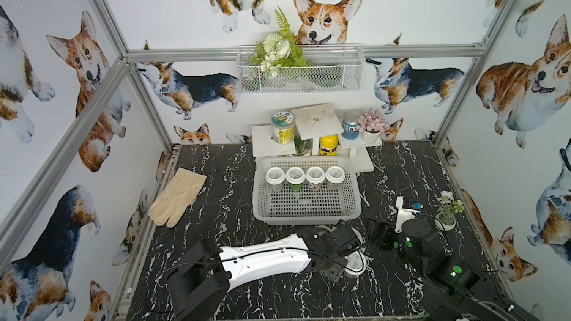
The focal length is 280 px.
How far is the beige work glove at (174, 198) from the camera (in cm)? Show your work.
Endpoints: (155, 224), (194, 171)
Physical size ≈ 24.4 cm
Size in the image = sqrt((194 - 155)^2 + (224 - 171)^2) = 66 px
Depth = focal length * physical size / size in the image = 280 * 24.4 / 66 = 103.5 cm
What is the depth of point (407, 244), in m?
0.611
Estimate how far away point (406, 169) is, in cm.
114.9
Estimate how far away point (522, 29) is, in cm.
82.8
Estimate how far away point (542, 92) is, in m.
0.769
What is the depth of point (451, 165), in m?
1.201
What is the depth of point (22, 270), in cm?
57.7
